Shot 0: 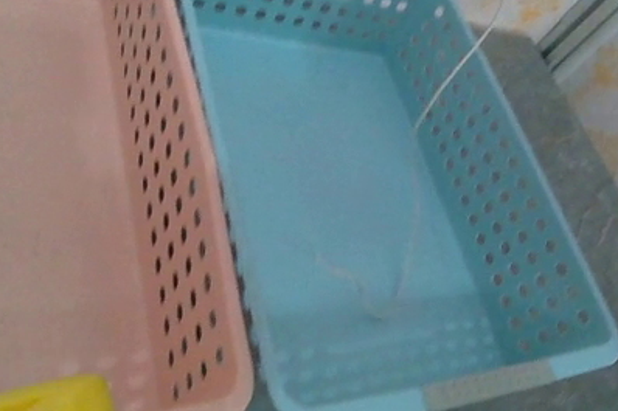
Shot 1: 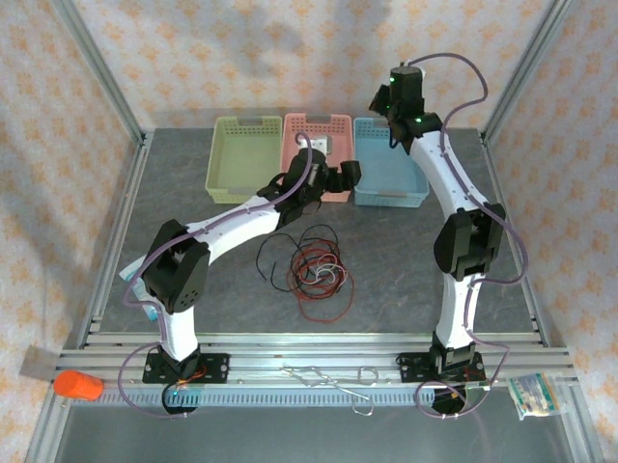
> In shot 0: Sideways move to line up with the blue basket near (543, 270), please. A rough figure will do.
right 0.10 meters
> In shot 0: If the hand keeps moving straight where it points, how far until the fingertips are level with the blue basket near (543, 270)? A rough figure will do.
~0.24 meters
